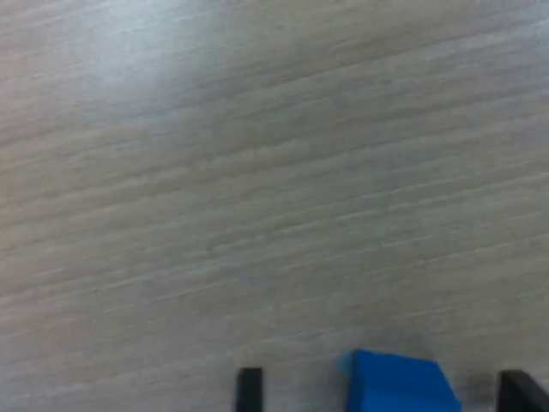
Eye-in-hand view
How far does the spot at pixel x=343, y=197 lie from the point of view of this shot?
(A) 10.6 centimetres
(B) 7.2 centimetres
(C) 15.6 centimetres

C

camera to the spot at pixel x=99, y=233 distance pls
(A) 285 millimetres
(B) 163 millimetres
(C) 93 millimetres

B

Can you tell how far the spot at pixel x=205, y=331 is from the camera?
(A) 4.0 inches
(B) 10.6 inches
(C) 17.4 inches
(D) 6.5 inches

D

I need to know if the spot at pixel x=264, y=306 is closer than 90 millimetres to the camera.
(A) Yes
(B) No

B

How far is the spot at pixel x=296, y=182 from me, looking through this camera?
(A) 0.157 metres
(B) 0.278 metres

A

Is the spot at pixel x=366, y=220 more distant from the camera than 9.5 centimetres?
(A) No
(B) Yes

B

